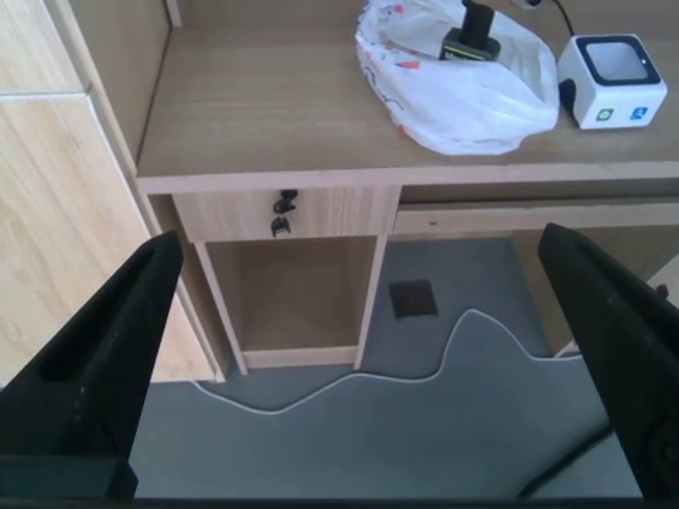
Prompt: What's the distance from my viewpoint to pixel (95, 323), in m?
Response: 0.093 m

Prompt: What's the distance from my viewpoint to pixel (307, 454), in m?
Response: 1.013 m

Prompt: What's the distance from my viewpoint to pixel (300, 229), in m?
Response: 0.654 m

